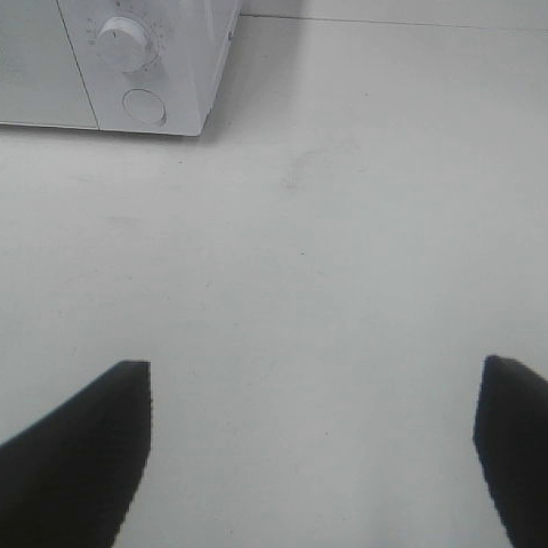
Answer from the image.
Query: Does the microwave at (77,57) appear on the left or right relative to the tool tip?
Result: Left for the microwave at (77,57).
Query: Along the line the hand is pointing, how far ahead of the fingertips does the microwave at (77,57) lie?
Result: Something like 39.1 cm.
